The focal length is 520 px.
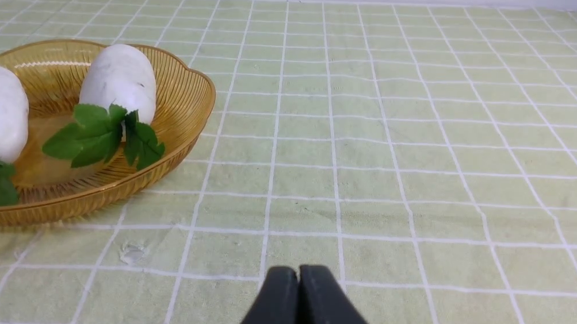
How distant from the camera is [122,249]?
0.33m

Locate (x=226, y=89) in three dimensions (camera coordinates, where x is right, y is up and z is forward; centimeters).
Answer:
(-6.0, 7.1, 50.9)

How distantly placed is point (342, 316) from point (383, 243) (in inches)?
10.05

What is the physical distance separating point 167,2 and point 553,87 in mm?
494

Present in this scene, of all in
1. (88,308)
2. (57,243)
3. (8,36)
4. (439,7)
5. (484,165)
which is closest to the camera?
(88,308)

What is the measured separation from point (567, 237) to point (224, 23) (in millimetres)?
465

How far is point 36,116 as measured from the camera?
1.478 ft

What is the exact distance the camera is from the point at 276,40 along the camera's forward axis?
0.61 m

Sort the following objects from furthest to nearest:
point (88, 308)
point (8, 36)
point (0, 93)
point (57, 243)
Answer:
1. point (8, 36)
2. point (0, 93)
3. point (57, 243)
4. point (88, 308)

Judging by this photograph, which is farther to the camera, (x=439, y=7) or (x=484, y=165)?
(x=439, y=7)

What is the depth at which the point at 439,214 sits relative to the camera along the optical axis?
363mm

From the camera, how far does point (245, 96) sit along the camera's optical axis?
0.50 metres

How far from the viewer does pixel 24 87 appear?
1.502 ft

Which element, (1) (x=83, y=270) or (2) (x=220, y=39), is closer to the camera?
(1) (x=83, y=270)

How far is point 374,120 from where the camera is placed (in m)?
0.47

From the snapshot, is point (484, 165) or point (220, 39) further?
point (220, 39)

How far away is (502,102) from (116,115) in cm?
35.1

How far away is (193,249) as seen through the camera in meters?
0.33

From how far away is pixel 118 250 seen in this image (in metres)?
0.33

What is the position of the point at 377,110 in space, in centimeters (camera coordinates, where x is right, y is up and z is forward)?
(8.1, 4.7, 48.1)

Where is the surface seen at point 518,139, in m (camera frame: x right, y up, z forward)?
(0.195, 0.019, 0.447)

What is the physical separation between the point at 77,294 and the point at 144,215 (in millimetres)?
73
